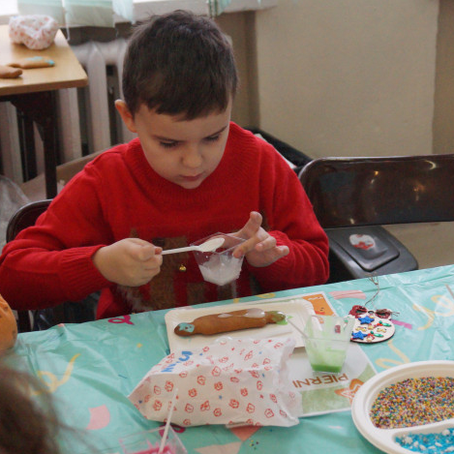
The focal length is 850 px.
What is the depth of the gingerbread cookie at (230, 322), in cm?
124.7
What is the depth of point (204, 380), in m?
1.03
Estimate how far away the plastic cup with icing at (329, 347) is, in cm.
114.2
